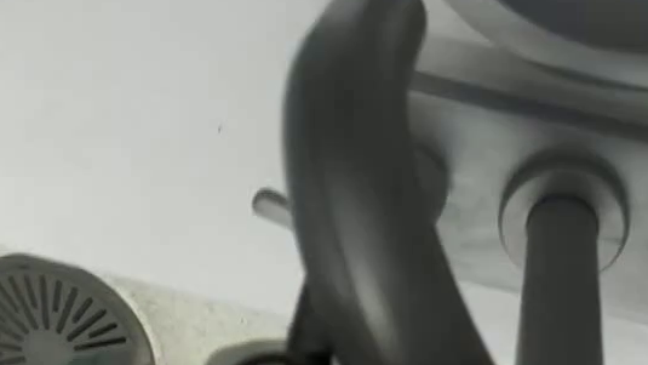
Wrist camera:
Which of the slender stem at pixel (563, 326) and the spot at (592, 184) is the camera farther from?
the spot at (592, 184)
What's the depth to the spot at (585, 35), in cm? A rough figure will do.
27 cm
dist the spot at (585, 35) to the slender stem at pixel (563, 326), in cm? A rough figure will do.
10 cm
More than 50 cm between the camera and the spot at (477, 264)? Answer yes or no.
no
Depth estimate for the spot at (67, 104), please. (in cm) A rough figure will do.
34 cm
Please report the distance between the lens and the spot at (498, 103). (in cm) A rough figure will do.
28 cm
